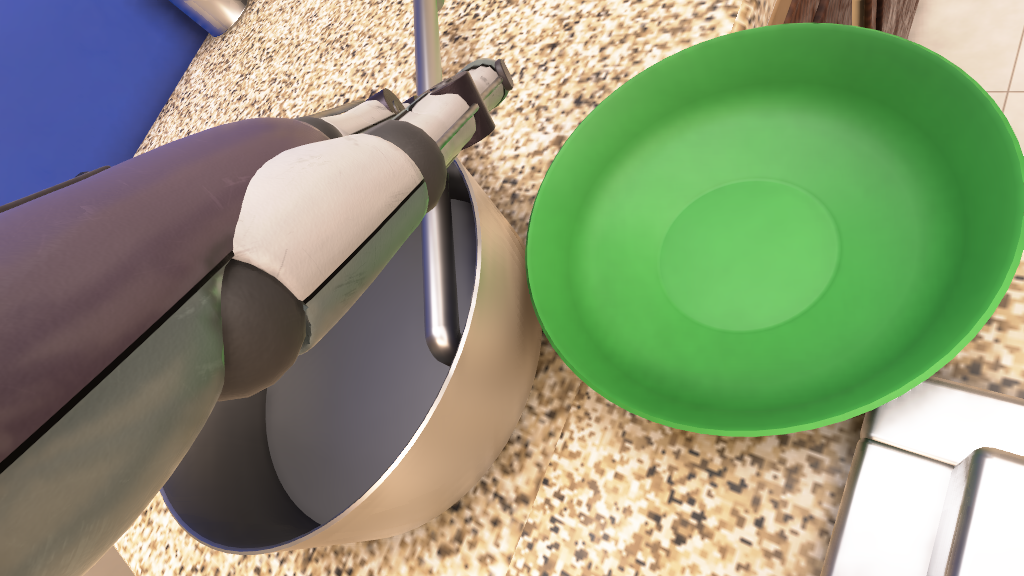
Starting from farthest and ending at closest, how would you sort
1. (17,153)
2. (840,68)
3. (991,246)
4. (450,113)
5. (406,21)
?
(17,153)
(406,21)
(840,68)
(991,246)
(450,113)

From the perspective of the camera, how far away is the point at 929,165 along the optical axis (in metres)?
0.235

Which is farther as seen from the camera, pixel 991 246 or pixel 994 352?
pixel 994 352

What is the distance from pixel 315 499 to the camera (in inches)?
14.18

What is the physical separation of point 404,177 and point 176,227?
4.5 centimetres

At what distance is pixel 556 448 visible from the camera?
0.296 meters

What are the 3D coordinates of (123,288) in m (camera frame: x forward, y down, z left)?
(0.062, 0.000, 0.044)

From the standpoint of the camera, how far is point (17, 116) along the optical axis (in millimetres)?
678

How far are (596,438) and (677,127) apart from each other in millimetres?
178

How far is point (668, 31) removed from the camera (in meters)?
0.371

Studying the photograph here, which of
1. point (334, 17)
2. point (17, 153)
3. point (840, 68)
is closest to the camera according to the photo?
point (840, 68)

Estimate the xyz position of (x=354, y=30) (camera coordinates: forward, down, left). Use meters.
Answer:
(0.596, -0.281, 0.172)

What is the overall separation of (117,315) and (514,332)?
0.768 ft

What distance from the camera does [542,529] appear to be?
0.283 m

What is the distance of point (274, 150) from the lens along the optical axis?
9.9 cm

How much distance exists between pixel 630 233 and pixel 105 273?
27.4 cm

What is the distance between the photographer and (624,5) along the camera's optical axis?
40.2cm

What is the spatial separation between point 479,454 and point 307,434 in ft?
0.530

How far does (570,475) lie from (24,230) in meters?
0.262

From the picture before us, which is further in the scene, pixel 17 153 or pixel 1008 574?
pixel 17 153

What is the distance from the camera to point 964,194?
217 millimetres

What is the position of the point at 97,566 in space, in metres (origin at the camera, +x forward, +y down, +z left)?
(1.540, 0.785, 1.169)

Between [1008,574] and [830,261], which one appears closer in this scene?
[1008,574]
